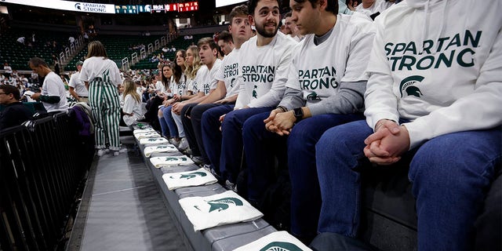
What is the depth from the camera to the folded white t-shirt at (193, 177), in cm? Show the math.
Opposite edges: (164, 182), (213, 175)
Real size across the view ≈ 29.8 cm
Size in pixels = √((213 - 164)² + (182 - 175)²) = 49 px
Focal length ≈ 280 px
Distance from the camera = focal length · real size / size in pixels = 280 · 29.8 / 49 = 170.3 cm
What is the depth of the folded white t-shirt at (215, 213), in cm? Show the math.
Opposite edges: (178, 200), (262, 215)
Real size across the view ≈ 36.6 cm
Size in pixels = √((262 - 178)² + (215 - 200)²) = 85 px
Distance from the camera = focal length · real size / size in pixels = 280 · 36.6 / 85 = 120.6 cm
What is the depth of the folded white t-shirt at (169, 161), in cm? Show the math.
Opposite edges: (151, 163), (192, 160)
Real size across the view ≈ 31.5 cm
Size in pixels = √((192 - 151)² + (163 - 160)²) = 41 px
Distance from the camera = focal length · real size / size in pixels = 280 · 31.5 / 41 = 215.1 cm
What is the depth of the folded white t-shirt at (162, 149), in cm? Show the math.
Opposite edges: (143, 154), (176, 147)
Real size across the view ≈ 30.0 cm
Size in pixels = √((176 - 143)² + (154 - 147)²) = 34 px
Distance from the camera = focal length · real size / size in pixels = 280 · 30.0 / 34 = 247.1 cm
